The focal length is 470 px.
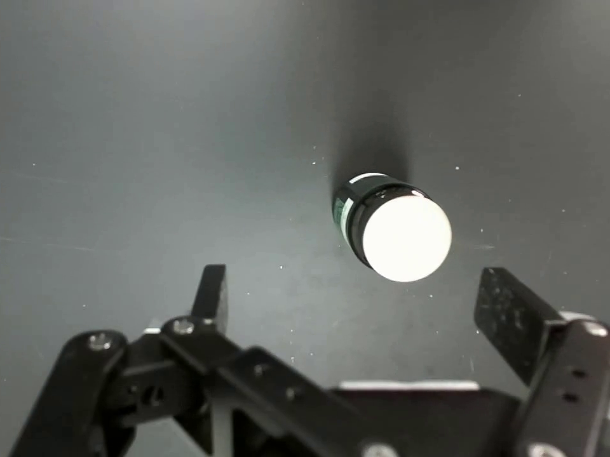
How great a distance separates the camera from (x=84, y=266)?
401mm

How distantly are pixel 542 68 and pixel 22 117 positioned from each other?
42.8 centimetres

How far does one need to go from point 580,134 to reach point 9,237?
0.50 m

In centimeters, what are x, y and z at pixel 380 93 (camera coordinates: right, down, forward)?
(6.1, -11.1, 39.0)

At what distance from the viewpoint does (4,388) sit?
41.9 cm

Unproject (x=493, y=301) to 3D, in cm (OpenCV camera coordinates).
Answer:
(6.1, 2.4, 15.6)

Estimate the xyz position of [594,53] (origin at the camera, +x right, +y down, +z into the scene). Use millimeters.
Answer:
(232, -141, 397)

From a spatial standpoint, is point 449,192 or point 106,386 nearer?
point 106,386

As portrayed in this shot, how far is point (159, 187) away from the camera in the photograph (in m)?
0.39

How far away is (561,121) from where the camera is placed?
1.333 ft

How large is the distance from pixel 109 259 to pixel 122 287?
29 mm

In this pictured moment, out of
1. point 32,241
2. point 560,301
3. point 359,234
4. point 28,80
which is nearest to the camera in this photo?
point 359,234

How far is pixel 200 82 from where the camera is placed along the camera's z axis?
0.38m

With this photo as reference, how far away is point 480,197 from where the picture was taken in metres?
0.41

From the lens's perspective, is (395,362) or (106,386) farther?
(395,362)

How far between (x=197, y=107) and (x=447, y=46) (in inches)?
8.18

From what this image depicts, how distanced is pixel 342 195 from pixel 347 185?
1.1cm

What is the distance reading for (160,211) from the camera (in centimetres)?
39.6

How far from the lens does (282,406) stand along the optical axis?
0.08 meters

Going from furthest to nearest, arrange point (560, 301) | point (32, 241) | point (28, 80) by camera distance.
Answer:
point (560, 301), point (32, 241), point (28, 80)

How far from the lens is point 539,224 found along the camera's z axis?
1.393 ft

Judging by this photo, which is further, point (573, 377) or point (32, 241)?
point (32, 241)

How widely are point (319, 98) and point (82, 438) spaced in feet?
1.13
